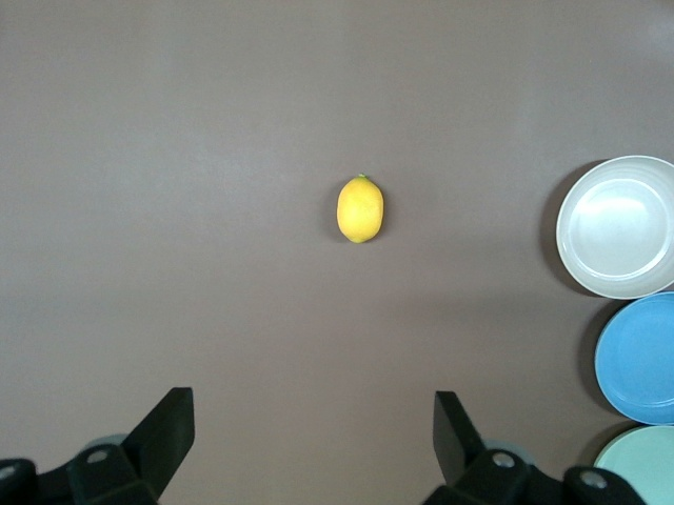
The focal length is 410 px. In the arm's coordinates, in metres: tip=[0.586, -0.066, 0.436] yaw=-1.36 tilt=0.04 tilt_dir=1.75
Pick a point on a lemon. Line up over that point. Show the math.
Lemon: pixel (361, 200)
Spot straight below the gripper: (345, 273)
Error right in the picture ≈ 0.025 m
Error up in the picture ≈ 0.103 m
Picture right, in the arm's axes = (cos(yaw), sin(yaw)) = (cos(-1.36), sin(-1.36)) = (0.209, -0.978)
Picture up, in the arm's axes = (-sin(yaw), cos(yaw)) = (0.978, 0.209)
Move = error right × picture right + error up × picture up = 0.025 × (0.209, -0.978) + 0.103 × (0.978, 0.209) = (0.106, -0.003) m
New position = tip + move = (0.586, -0.066) + (0.106, -0.003) = (0.692, -0.069) m
Length of the move = √(0.106² + (-0.003)²) = 0.106 m
Lined up already (within 0.02 m)? 0.106 ≥ 0.02, so no
